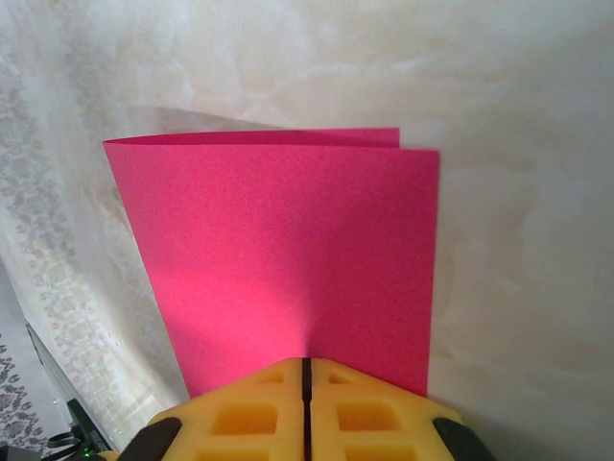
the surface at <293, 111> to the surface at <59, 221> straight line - 21.4 centimetres
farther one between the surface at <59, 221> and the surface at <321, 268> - The surface at <59, 221>
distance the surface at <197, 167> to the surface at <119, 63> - 5.2 centimetres
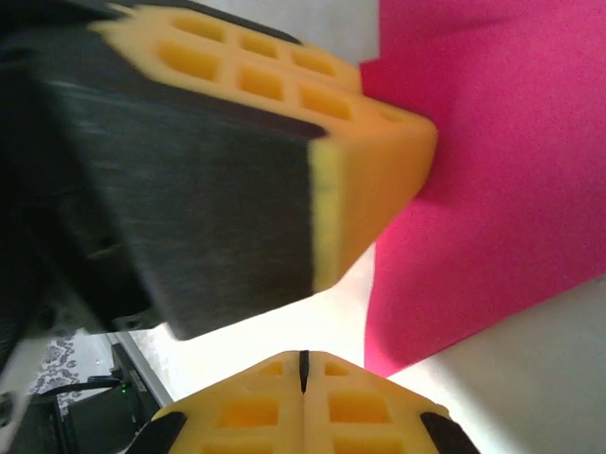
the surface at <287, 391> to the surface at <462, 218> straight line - 5.3 centimetres
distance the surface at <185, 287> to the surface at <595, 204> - 7.4 centimetres
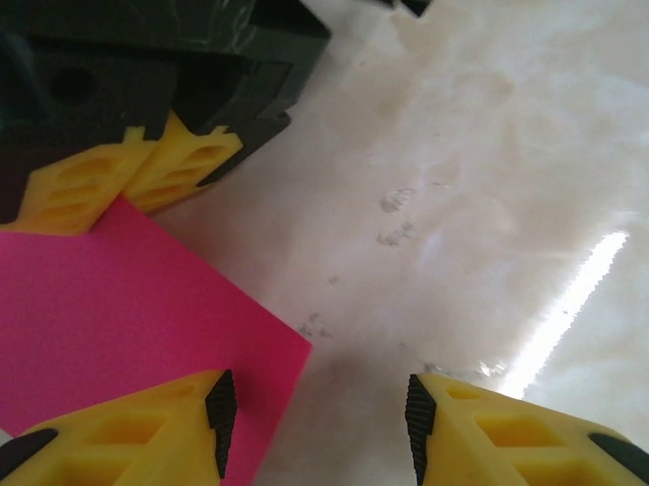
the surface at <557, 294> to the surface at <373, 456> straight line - 7.1 centimetres
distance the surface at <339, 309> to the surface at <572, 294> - 6.8 centimetres
